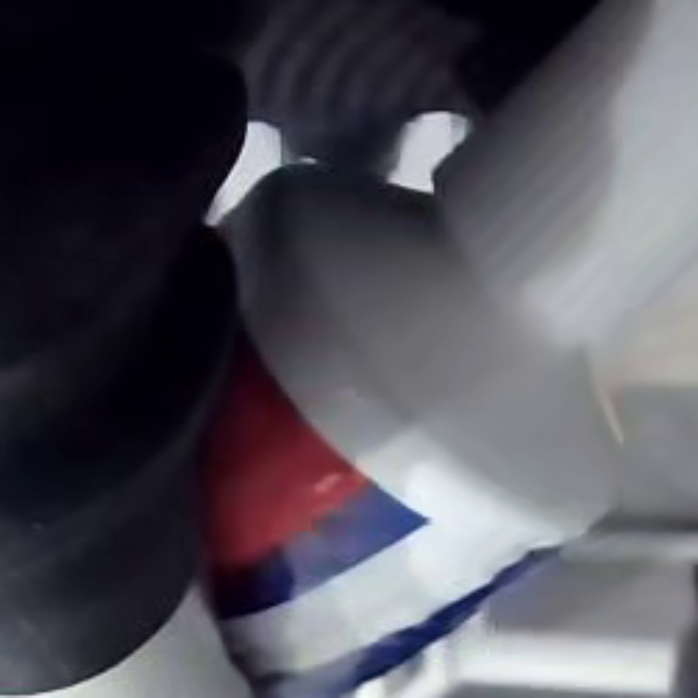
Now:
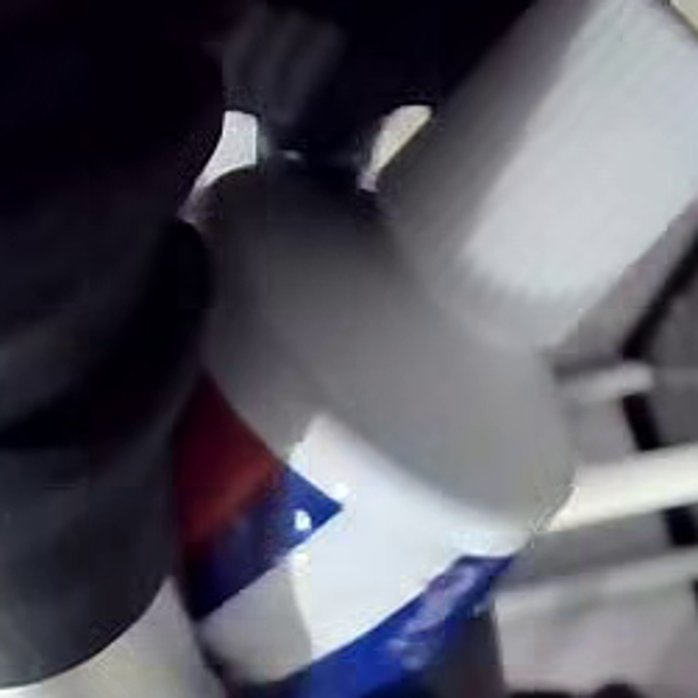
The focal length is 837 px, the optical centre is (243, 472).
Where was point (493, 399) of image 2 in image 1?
moved
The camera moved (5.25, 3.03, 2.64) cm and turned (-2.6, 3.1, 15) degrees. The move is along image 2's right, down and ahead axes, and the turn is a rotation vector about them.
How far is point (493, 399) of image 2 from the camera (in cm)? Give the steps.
Same point in image 1: it moved, so can't triangulate
Depth ≈ 10.9 cm
